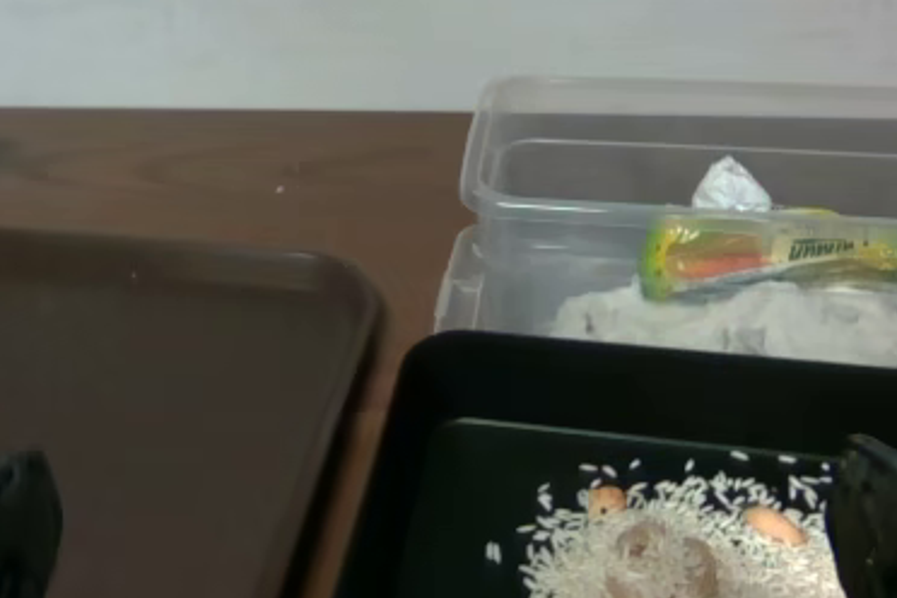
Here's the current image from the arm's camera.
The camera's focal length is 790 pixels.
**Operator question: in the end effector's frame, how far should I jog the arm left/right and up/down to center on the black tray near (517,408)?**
It's 3.6 centimetres to the right and 13.4 centimetres down.

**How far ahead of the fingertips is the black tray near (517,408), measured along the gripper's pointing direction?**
Still 19.3 centimetres.

